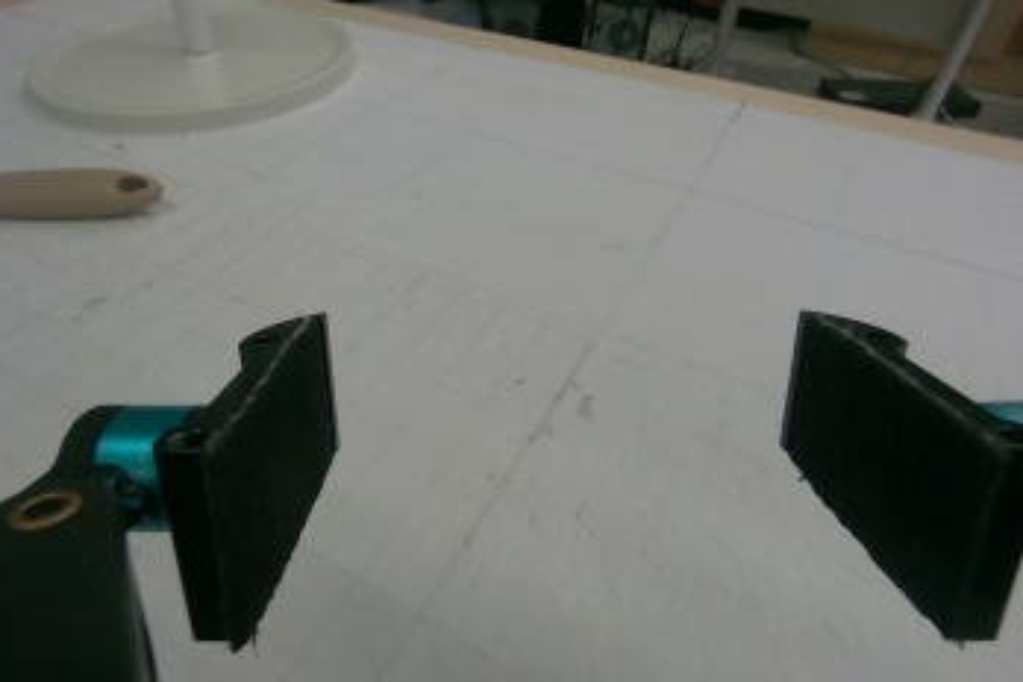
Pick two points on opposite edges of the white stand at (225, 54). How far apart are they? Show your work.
True size ≈ 20.9 cm
Edge pixels: (42, 54), (351, 54)
Size in pixels = 351 - 42 = 309 px
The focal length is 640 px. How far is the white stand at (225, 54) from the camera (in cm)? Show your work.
Distance from the camera = focal length * true size / size in pixels = 640 * 20.9 / 309 = 43.3 cm
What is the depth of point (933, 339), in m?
0.251
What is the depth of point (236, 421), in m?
0.071
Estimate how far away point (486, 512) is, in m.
0.190
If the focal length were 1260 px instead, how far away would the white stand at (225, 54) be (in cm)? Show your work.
Distance from the camera = focal length * true size / size in pixels = 1260 * 20.9 / 309 = 85.2 cm
